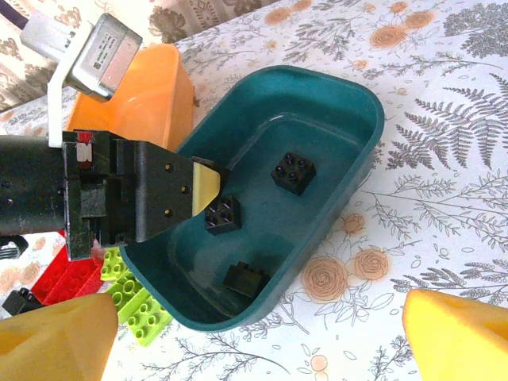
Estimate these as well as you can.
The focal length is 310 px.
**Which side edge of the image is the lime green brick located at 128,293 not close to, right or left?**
right

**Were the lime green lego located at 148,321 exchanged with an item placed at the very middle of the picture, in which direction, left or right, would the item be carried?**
left

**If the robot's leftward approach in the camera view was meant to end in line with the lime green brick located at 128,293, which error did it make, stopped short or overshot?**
stopped short

